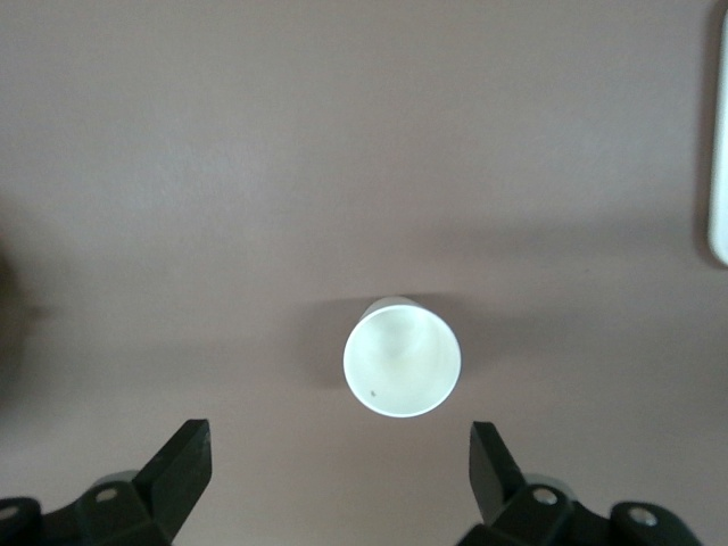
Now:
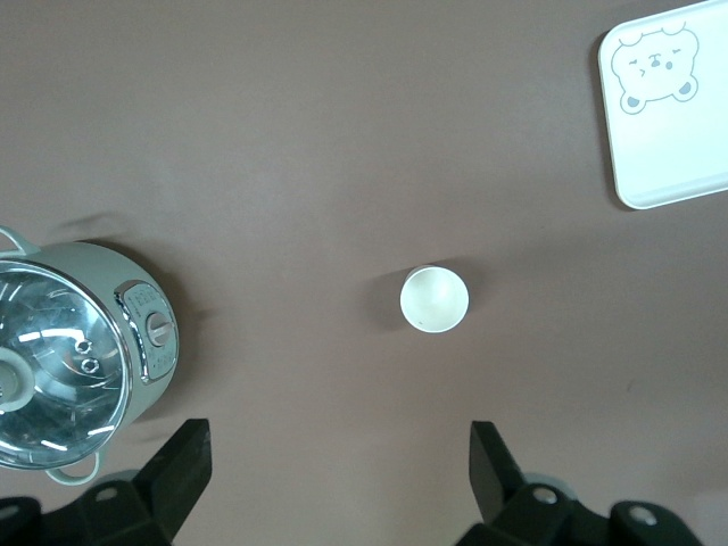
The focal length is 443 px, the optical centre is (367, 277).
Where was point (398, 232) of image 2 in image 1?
[365, 239]
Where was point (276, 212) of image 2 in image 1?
[179, 171]
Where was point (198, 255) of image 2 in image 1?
[43, 216]
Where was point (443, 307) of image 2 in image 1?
[414, 371]
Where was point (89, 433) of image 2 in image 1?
out of view
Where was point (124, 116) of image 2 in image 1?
out of view
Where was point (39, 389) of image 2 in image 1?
out of view
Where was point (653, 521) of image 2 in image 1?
on the gripper
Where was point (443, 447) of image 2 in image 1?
out of view
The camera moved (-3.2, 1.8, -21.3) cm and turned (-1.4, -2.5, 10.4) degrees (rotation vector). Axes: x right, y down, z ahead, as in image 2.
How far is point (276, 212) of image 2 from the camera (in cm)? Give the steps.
In image 1: (179, 171)
Lens distortion: small
With the camera's turn undone = (179, 171) rotated by (1.4, 2.5, -10.4) degrees = (184, 195)
Parallax in x = 184 − 276 = -92 px
Pixels from centre = 184 − 367 = -183 px
Depth = (focal length × move right − pixels from centre × move ahead) / parallax = (443 × (-3.2) − (-183) × (-21.3)) / (-92) = (-1417.6 − 3897.9) / (-92) = -5315.5 / (-92) = 57.8 cm
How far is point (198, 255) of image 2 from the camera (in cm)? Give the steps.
In image 1: (43, 216)
Lens distortion: small
With the camera's turn undone = (43, 216) rotated by (1.4, 2.5, -10.4) degrees = (65, 263)
Parallax in x = 65 − 198 = -133 px
Pixels from centre = 65 − 367 = -302 px
Depth = (focal length × move right − pixels from centre × move ahead) / parallax = (443 × (-3.2) − (-302) × (-21.3)) / (-133) = (-1417.6 − 6432.6) / (-133) = -7850.2 / (-133) = 59.0 cm
